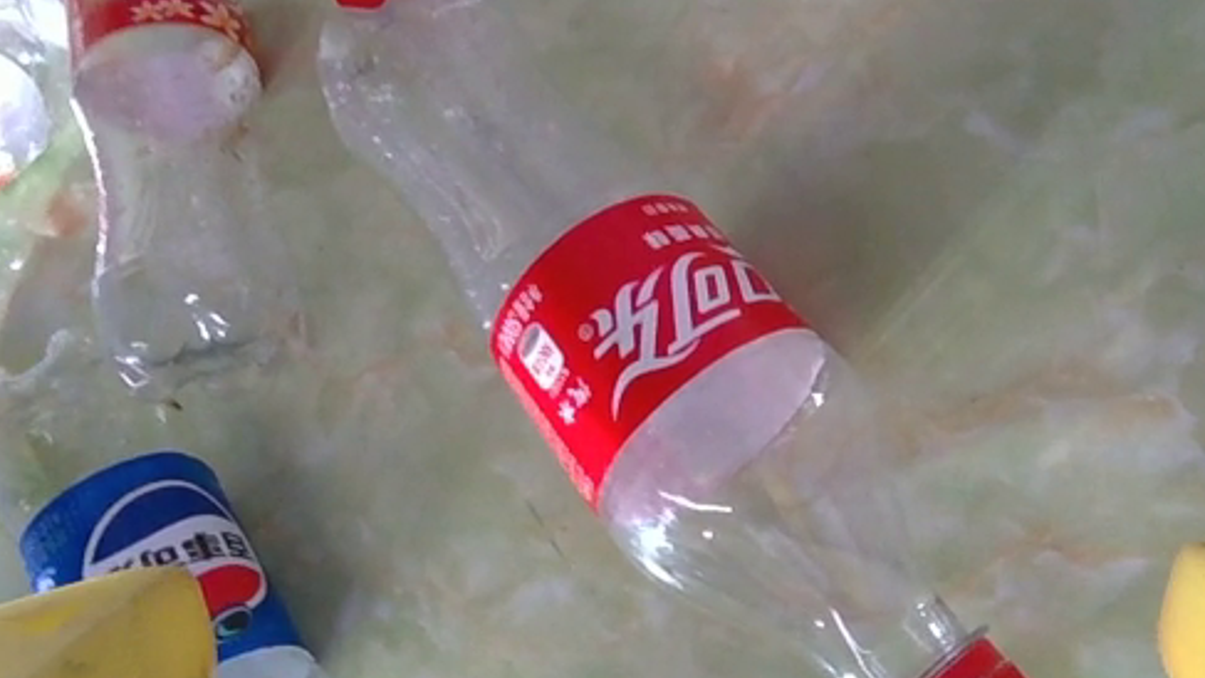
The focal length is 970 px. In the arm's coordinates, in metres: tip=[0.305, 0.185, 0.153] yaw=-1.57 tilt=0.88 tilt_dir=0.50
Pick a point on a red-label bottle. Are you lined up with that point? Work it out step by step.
Red-label bottle: pixel (659, 347)
Spot straight below the gripper: (1004, 558)
Offset right in the picture ≈ -0.050 m
Offset up in the picture ≈ 0.042 m
Picture right, in the arm's axes = (cos(yaw), sin(yaw)) = (cos(-1.57), sin(-1.57)) = (0.001, -1.000)
Picture up, in the arm's axes = (-sin(yaw), cos(yaw)) = (1.000, 0.001)
Move = offset right × picture right + offset up × picture up = -0.050 × (0.001, -1.000) + 0.042 × (1.000, 0.001) = (0.042, 0.050) m
New position = tip + move = (0.305, 0.185) + (0.042, 0.050) = (0.347, 0.235) m
Distance to move = √(0.042² + 0.050²) = 0.065 m
Lined up (within 0.02 m)? 0.065 ≥ 0.02, so no
